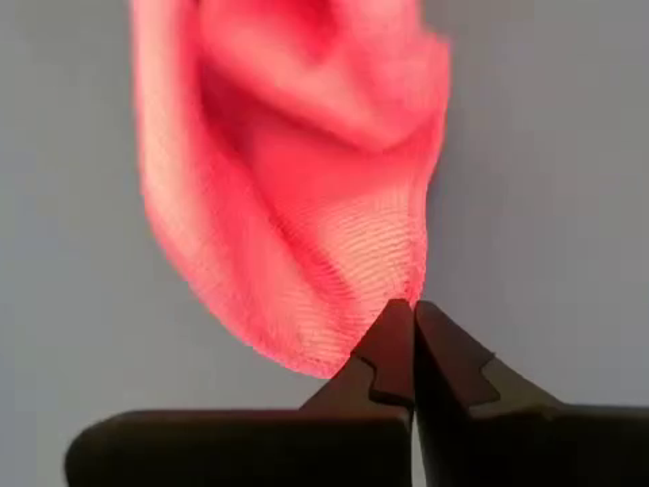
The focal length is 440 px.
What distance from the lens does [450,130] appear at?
0.174 meters

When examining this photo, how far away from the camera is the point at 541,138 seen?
0.162 m

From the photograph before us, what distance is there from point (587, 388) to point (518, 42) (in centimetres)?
13.5

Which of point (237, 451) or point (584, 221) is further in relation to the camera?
point (584, 221)

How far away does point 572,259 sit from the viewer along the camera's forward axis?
15.5 centimetres

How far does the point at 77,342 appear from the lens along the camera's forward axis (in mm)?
222

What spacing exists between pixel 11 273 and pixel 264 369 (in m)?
0.148

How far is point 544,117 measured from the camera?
163 millimetres

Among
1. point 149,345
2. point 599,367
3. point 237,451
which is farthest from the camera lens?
point 149,345

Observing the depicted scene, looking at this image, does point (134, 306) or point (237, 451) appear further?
point (134, 306)

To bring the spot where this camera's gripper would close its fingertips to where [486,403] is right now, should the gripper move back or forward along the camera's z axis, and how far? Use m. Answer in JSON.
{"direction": "back", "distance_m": 0.050}

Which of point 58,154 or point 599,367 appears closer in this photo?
point 599,367

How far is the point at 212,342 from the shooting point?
0.199 m

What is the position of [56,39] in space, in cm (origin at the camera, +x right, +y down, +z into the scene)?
(-14.0, -10.6, 24.0)

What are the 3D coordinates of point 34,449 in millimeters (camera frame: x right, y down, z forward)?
(-141, 101, 225)

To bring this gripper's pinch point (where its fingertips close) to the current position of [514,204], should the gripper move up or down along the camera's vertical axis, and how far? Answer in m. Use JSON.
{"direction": "up", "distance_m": 0.034}

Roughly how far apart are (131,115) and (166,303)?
0.093 meters

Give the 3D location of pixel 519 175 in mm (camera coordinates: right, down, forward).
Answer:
(76, -26, 164)

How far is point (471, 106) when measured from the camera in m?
0.172

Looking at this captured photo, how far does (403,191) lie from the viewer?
0.154m

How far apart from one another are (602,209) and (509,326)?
5.6 cm

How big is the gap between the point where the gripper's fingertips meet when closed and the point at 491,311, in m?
0.071

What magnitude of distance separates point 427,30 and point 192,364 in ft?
0.580

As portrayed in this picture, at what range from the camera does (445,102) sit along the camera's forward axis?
0.166 m

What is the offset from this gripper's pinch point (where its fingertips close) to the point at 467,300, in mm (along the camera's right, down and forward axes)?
(36, 3, 59)

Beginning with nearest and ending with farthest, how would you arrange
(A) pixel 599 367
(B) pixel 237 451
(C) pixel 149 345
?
(B) pixel 237 451, (A) pixel 599 367, (C) pixel 149 345

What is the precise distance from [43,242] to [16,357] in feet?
0.195
